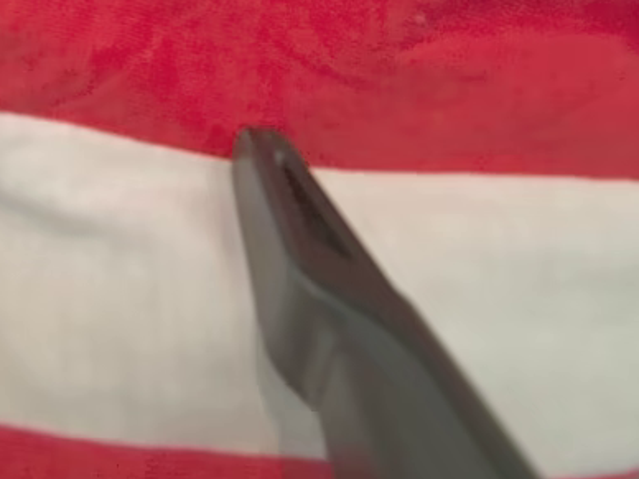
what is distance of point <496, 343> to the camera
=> 11.7 centimeters
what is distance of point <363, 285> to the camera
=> 8.7 centimeters
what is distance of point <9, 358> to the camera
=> 9.7 centimeters
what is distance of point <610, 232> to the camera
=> 12.2 centimeters
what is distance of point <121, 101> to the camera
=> 10.3 centimeters
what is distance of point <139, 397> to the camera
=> 10.1 centimeters
